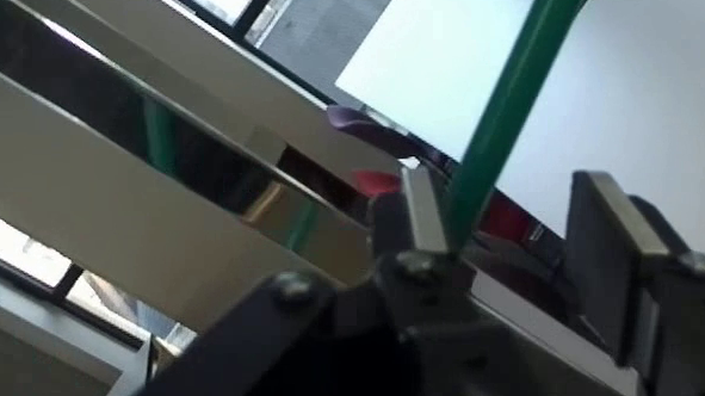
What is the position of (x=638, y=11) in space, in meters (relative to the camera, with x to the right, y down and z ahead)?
(0.544, -0.356, 1.531)

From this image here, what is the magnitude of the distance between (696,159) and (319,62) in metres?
2.671

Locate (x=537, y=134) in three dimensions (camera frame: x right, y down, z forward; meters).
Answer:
(0.365, -0.128, 1.611)

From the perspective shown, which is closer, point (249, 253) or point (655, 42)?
point (655, 42)

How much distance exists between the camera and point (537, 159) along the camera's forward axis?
5.111 feet

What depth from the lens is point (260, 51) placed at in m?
3.632

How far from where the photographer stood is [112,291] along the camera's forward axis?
391.2 cm

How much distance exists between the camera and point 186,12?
3.400m

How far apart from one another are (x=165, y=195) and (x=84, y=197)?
0.333 meters

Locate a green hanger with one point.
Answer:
(554, 12)

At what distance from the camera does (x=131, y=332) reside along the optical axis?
3.994 m

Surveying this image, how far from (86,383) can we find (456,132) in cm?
243.5

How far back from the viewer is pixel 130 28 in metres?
3.305

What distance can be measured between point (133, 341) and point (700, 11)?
127.49 inches

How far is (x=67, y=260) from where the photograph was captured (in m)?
3.817

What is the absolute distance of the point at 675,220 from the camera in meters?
1.143
